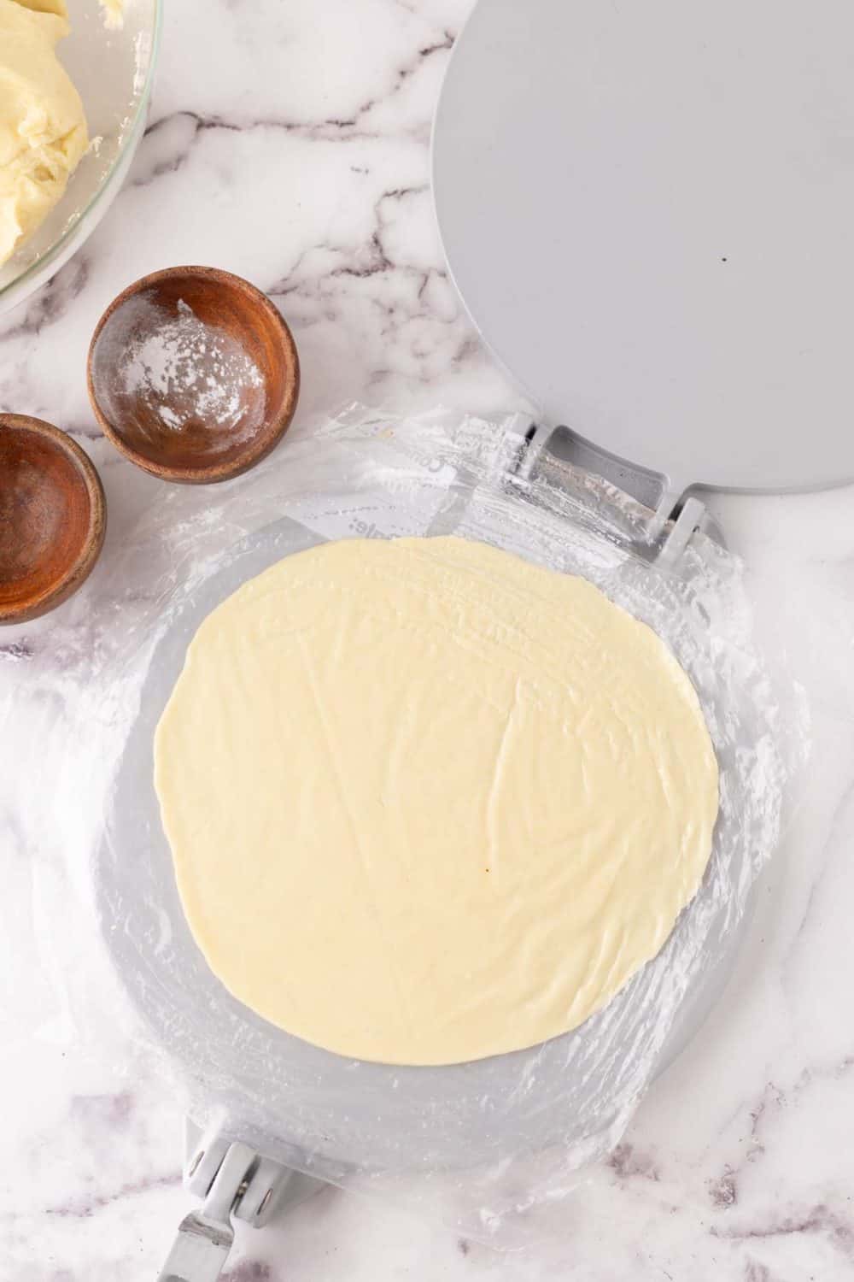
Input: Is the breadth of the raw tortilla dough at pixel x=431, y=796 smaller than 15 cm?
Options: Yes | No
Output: No
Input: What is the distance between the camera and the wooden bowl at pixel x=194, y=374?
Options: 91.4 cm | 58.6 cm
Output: 58.6 cm
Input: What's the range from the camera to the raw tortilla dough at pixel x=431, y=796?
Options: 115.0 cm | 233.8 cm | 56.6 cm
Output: 56.6 cm
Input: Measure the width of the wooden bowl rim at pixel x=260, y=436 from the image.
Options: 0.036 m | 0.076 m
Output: 0.076 m
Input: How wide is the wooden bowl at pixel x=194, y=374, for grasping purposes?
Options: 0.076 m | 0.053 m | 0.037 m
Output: 0.076 m
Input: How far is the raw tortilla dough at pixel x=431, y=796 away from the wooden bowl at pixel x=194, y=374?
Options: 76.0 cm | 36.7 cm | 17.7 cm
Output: 17.7 cm
